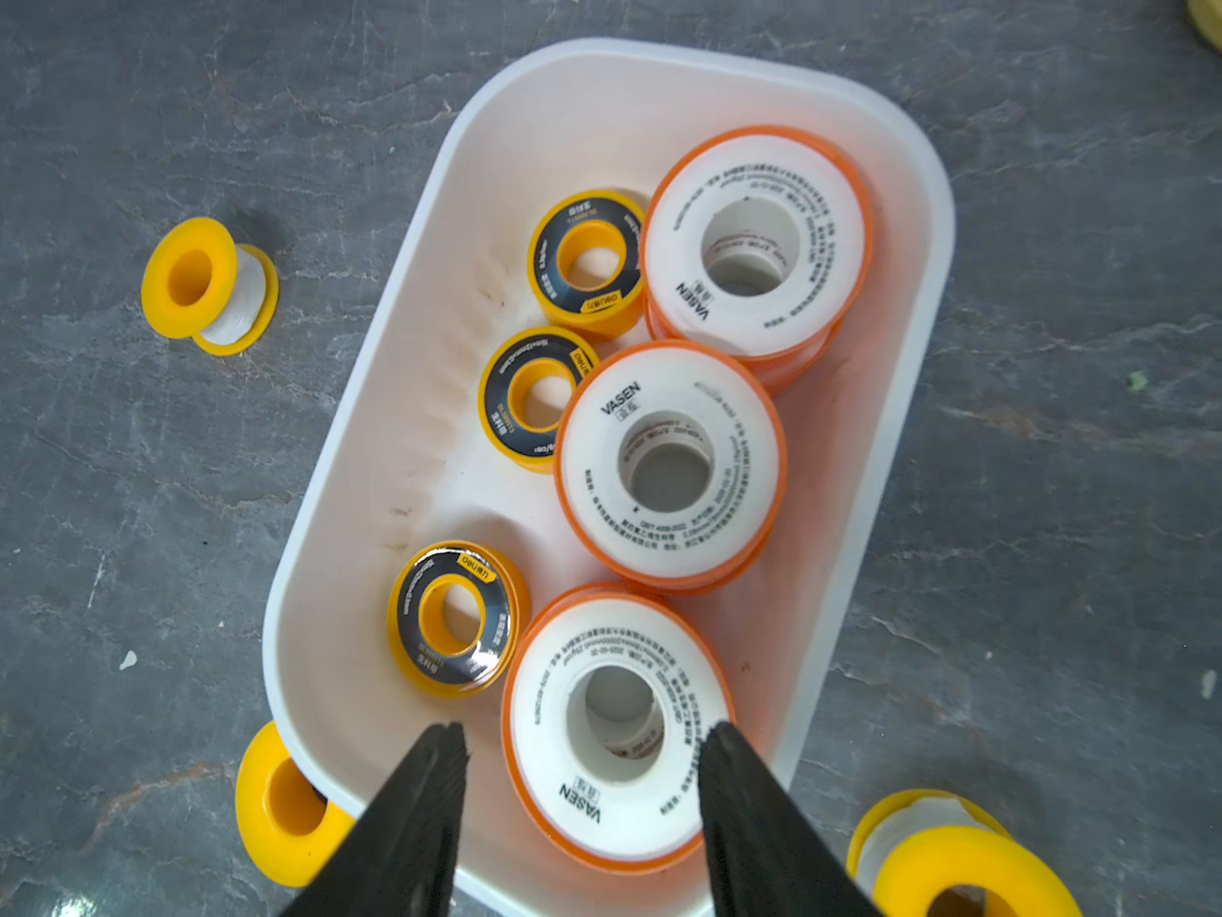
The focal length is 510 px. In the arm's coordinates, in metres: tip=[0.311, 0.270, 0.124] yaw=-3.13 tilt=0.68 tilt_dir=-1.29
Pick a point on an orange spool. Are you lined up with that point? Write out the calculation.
Orange spool: pixel (613, 727)
Going straight down, the gripper lands at: (625, 676)
Error right in the picture ≈ -0.005 m
Error up in the picture ≈ -0.018 m
Picture right, in the arm's axes = (cos(yaw), sin(yaw)) = (cos(-3.13), sin(-3.13)) = (-1.000, -0.012)
Picture up, in the arm's axes = (-sin(yaw), cos(yaw)) = (0.012, -1.000)
Move = error right * picture right + error up * picture up = -0.005 * (-1.000, -0.012) + (-0.018) * (0.012, -1.000) = (0.005, 0.018) m
Goal = tip + move = (0.311, 0.270) + (0.005, 0.018) = (0.316, 0.288) m
Distance to move = sqrt(0.005^2 + 0.018^2) = 0.019 m
Lined up (within 0.02 m)? 0.019 < 0.02, so yes
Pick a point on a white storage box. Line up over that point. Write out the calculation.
White storage box: pixel (574, 127)
Going straight down, the gripper lands at: (625, 676)
Error right in the picture ≈ -0.017 m
Error up in the picture ≈ 0.181 m
Picture right, in the arm's axes = (cos(yaw), sin(yaw)) = (cos(-3.13), sin(-3.13)) = (-1.000, -0.012)
Picture up, in the arm's axes = (-sin(yaw), cos(yaw)) = (0.012, -1.000)
Move = error right * picture right + error up * picture up = -0.017 * (-1.000, -0.012) + 0.181 * (0.012, -1.000) = (0.019, -0.181) m
Goal = tip + move = (0.311, 0.270) + (0.019, -0.181) = (0.330, 0.089) m
Distance to move = sqrt(0.019^2 + (-0.181)^2) = 0.182 m
Already lined up (within 0.02 m)? 0.182 >= 0.02, so no
